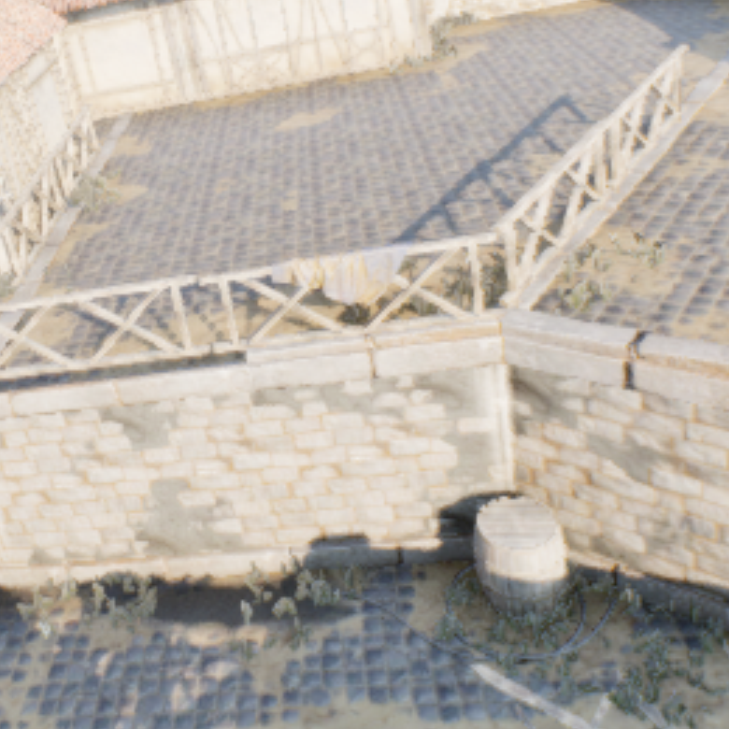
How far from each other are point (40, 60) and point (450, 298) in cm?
1039

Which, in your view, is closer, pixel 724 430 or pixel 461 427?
pixel 724 430

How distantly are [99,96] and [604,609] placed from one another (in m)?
16.4

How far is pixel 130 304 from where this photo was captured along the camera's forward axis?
12.9 meters

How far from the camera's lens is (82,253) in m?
14.7

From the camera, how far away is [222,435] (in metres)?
11.8

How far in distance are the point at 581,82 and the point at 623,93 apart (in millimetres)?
1200

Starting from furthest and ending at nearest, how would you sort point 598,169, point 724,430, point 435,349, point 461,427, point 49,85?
point 49,85, point 598,169, point 461,427, point 435,349, point 724,430

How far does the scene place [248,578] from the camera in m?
12.7

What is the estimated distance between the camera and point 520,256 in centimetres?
1202

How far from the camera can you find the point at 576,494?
471 inches

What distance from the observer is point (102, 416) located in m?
11.5

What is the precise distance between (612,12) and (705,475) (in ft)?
51.6

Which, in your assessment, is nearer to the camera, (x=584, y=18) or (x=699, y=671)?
(x=699, y=671)

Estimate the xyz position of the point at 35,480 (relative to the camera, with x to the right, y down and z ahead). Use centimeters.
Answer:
(-451, 159, 1202)

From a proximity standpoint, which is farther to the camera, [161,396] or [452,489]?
[452,489]

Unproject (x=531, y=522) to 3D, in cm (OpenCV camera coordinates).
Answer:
(182, 175, 1177)

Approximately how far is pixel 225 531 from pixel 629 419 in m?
5.28

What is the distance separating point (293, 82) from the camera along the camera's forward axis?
21.8 m

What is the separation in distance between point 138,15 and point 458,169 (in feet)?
32.9

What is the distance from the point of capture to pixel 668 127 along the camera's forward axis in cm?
1538

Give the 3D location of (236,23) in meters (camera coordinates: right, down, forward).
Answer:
(-3.03, -8.35, 20.91)

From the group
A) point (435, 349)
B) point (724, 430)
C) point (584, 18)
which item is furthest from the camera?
point (584, 18)
